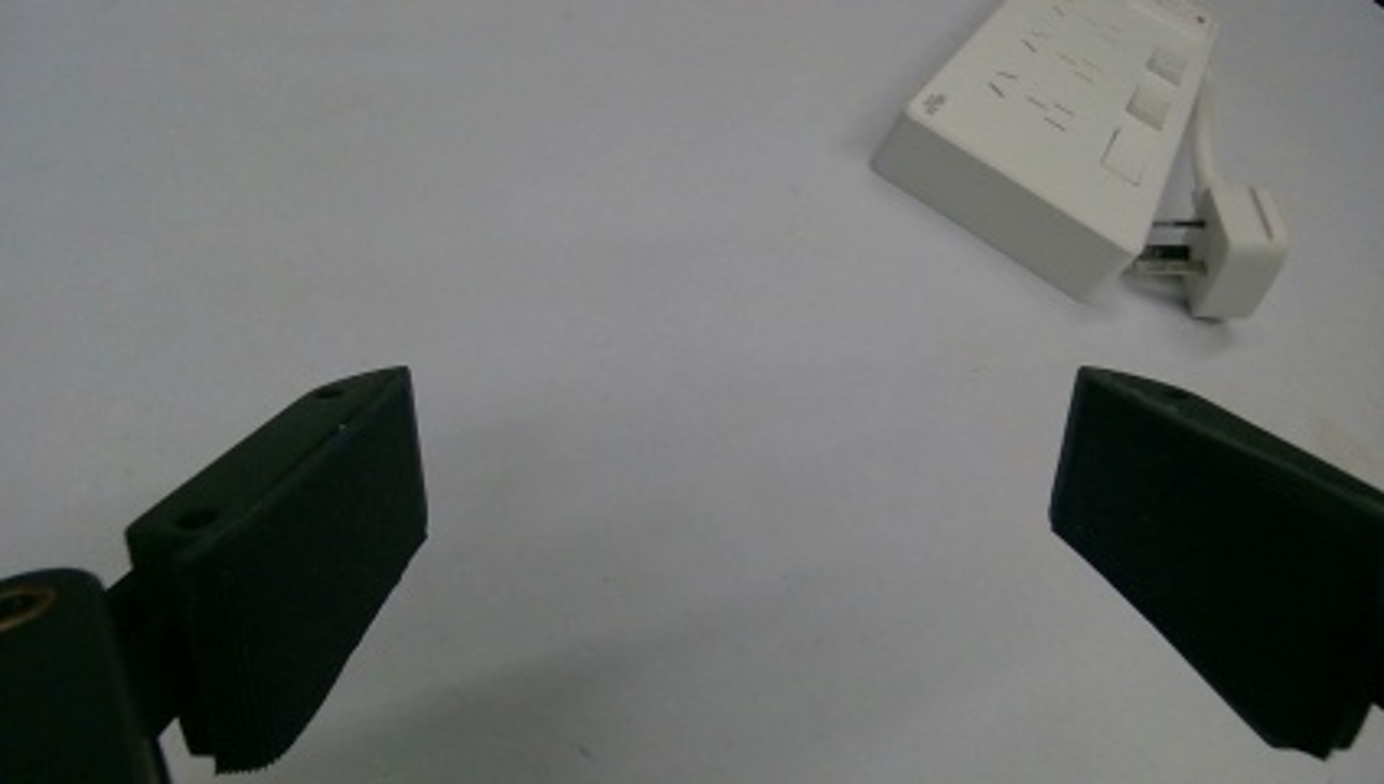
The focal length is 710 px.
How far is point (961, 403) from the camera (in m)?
0.20
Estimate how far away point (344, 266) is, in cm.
17.1
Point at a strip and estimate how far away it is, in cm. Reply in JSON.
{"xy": [1052, 122], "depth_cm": 24.3}
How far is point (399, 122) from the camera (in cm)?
20.1
